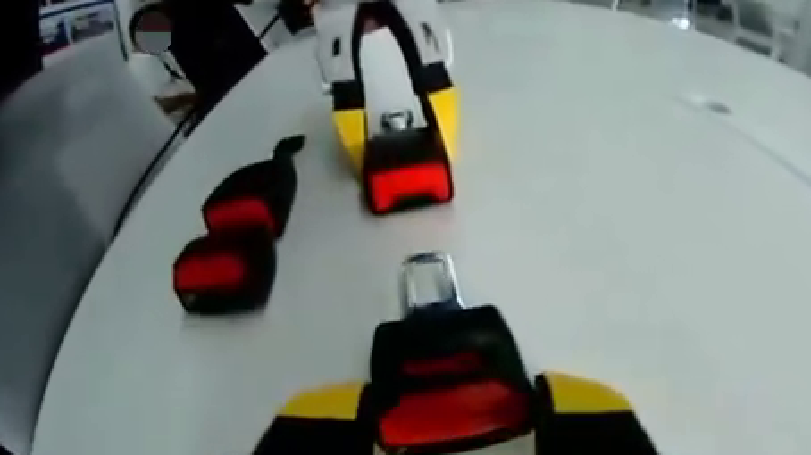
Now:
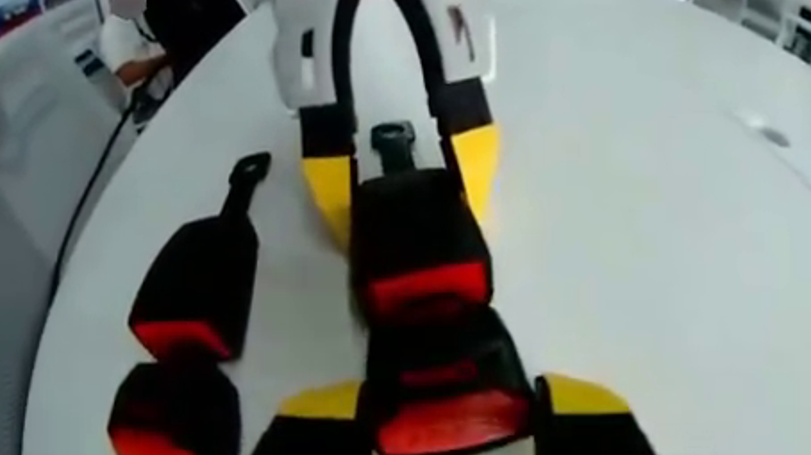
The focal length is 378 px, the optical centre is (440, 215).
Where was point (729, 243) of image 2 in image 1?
[659, 172]
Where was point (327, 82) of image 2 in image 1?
[349, 68]
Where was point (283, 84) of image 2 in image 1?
[322, 68]
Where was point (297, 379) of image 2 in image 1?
[321, 249]
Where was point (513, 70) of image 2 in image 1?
[494, 79]
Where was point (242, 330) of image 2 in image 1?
[283, 222]
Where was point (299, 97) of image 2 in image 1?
[331, 76]
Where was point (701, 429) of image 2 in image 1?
[628, 277]
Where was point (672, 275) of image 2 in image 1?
[603, 188]
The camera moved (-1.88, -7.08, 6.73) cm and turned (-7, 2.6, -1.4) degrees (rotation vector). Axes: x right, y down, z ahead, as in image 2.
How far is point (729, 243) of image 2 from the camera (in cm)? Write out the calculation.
Same point in image 1: (659, 172)
Lens distortion: too large to triangulate
Depth by eye ≈ 16.7 cm
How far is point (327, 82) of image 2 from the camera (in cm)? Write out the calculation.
Same point in image 1: (349, 68)
Lens distortion: too large to triangulate
Depth by eye ≈ 14.3 cm
